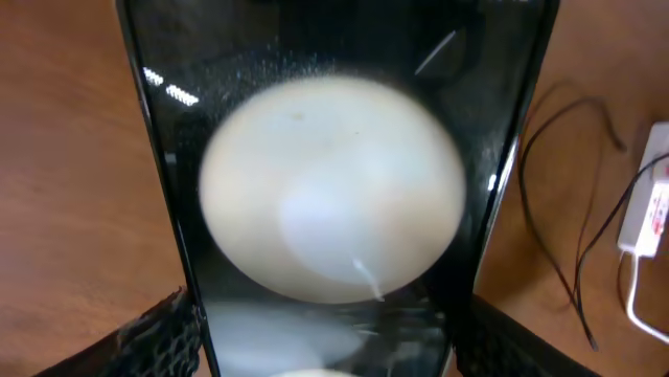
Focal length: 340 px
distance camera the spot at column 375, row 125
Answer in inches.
Approx. 2.8 in
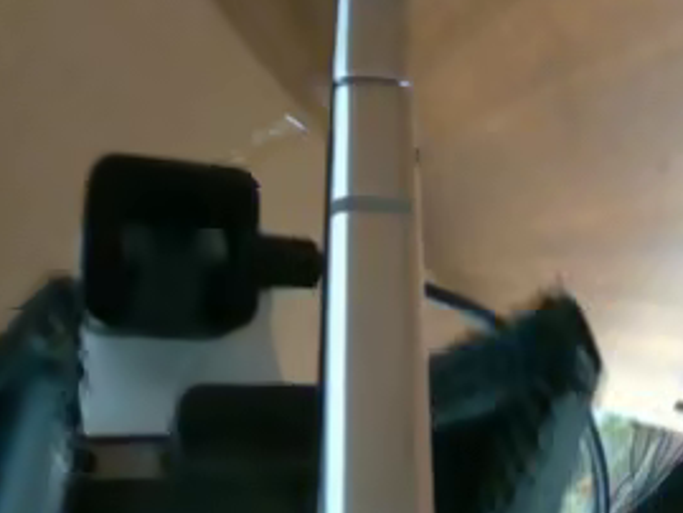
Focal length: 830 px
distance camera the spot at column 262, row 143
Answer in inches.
Approx. 33.6 in
